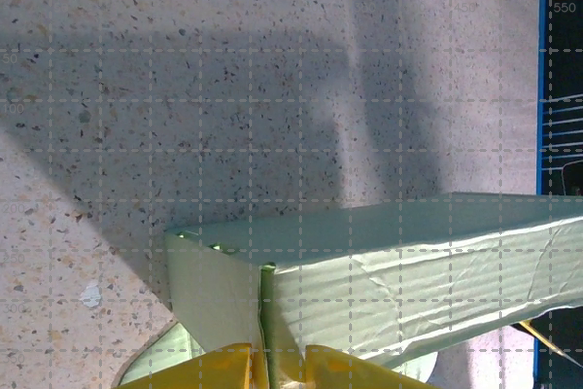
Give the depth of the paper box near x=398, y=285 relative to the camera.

Approximately 117mm.

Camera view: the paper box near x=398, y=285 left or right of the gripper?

Right.

